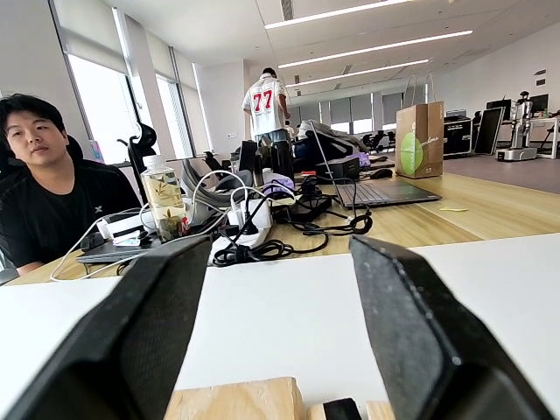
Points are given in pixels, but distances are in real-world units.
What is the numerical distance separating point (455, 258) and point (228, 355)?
0.326 metres

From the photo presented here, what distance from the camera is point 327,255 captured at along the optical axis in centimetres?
46.8

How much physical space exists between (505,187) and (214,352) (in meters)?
0.848

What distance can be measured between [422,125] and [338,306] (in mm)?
961

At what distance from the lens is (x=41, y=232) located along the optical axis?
3.024ft

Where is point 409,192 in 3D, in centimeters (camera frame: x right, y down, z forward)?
(38.6, -9.6, 78.8)

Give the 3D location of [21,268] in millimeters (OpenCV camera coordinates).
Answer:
(-885, 147, 902)

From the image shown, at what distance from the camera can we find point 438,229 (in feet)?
1.659

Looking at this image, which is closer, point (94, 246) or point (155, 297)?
point (155, 297)

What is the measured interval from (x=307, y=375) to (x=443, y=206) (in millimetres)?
588

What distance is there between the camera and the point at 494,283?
305mm

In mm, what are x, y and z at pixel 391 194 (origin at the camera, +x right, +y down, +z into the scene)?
(337, -92, 800)

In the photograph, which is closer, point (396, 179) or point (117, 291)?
point (117, 291)

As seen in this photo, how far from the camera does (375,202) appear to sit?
73.3 centimetres

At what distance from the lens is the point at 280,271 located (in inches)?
16.14

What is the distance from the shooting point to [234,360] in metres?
0.248

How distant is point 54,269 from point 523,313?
0.816 m

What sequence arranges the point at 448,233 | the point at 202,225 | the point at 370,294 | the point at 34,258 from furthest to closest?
the point at 34,258
the point at 202,225
the point at 448,233
the point at 370,294

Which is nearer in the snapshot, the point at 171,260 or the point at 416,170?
the point at 171,260

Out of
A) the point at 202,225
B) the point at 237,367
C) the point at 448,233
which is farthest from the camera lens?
the point at 202,225

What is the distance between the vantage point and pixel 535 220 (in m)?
0.479

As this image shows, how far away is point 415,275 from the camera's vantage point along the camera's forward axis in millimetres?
64

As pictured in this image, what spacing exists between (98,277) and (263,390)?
461 millimetres
